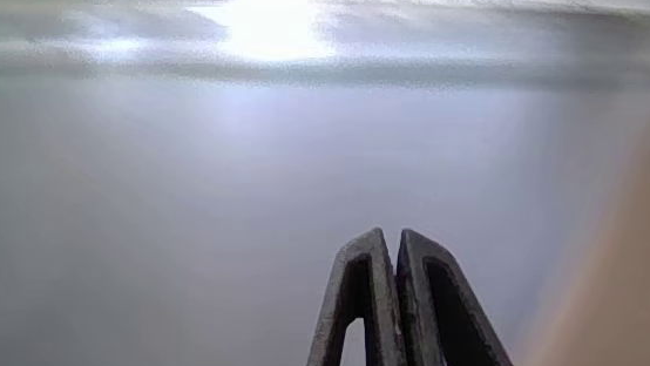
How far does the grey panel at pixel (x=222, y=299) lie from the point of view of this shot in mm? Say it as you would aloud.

Six hundred forty millimetres

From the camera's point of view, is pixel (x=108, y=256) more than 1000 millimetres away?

No

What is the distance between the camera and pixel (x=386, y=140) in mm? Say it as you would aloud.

Five hundred sixty-six millimetres

